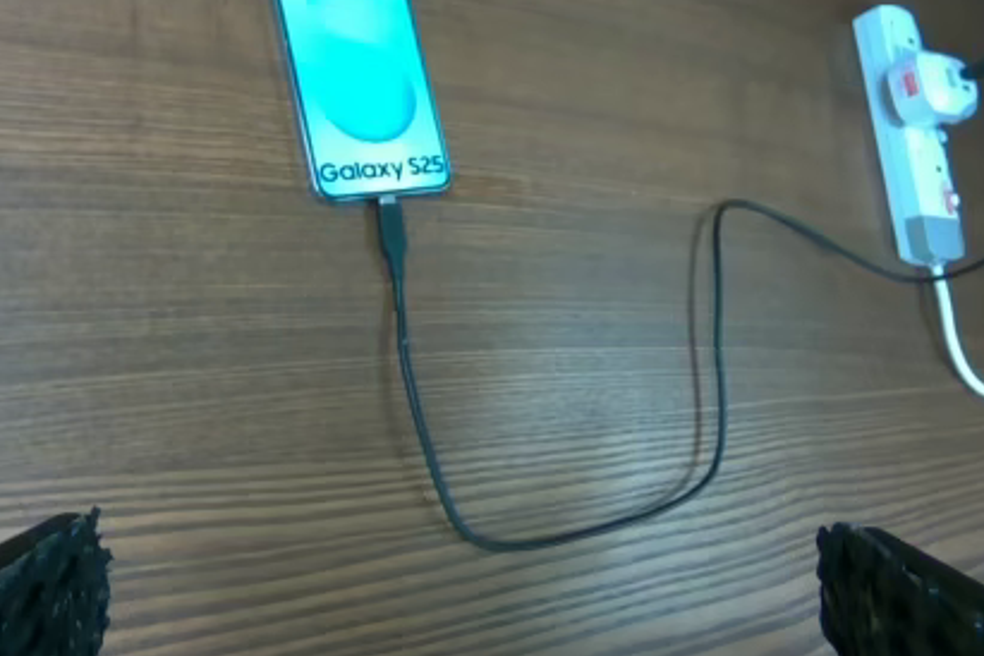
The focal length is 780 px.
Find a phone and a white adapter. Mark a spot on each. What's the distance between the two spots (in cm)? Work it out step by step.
Phone: pixel (374, 147), depth ≈ 36.4 cm
White adapter: pixel (913, 140), depth ≈ 57.8 cm
Offset in the image plane ≈ 37.6 cm
Depth offset = 57.8 − 36.4 = 21.4 cm
Straight-line distance = √(offset in the image plane² + depth offset²) = √(37.6² + 21.4²) = 43.3 cm
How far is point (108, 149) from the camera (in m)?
0.311
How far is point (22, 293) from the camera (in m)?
0.285
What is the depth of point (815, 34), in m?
0.583
